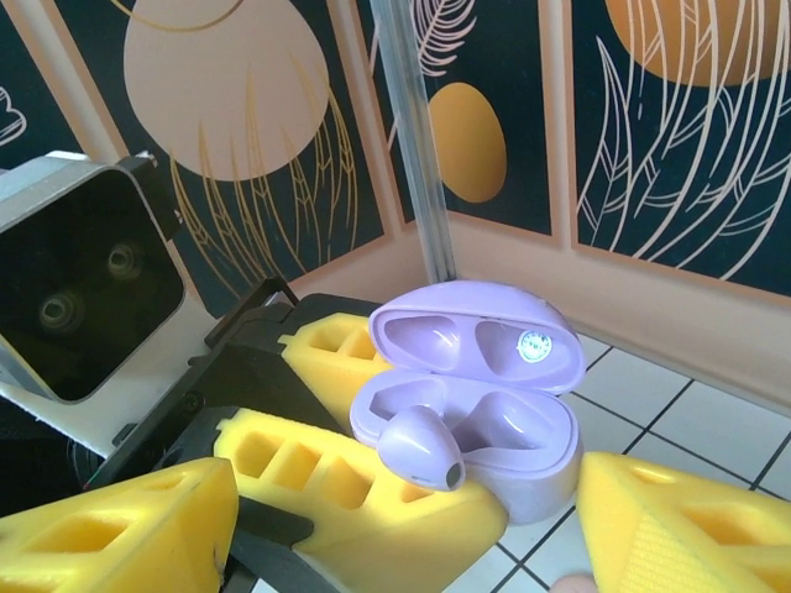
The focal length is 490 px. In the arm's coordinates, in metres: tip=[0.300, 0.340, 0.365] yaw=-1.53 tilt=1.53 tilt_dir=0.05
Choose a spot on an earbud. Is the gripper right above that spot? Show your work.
Earbud: pixel (418, 450)
Spot straight below the gripper: (406, 481)
Error right in the image ≈ 0.005 m
Error up in the image ≈ -0.003 m
Image right, in the arm's axes = (cos(yaw), sin(yaw)) = (cos(-1.53), sin(-1.53)) = (0.041, -0.999)
Image up, in the arm's axes = (-sin(yaw), cos(yaw)) = (0.999, 0.041)
Move = error right * image right + error up * image up = 0.005 * (0.041, -0.999) + (-0.003) * (0.999, 0.041) = (-0.003, -0.005) m
Target = tip + move = (0.300, 0.340) + (-0.003, -0.005) = (0.297, 0.335) m
Length of the move = sqrt((-0.003)^2 + (-0.005)^2) = 0.006 m
Lined up (within 0.02 m)? 0.006 < 0.02, so yes
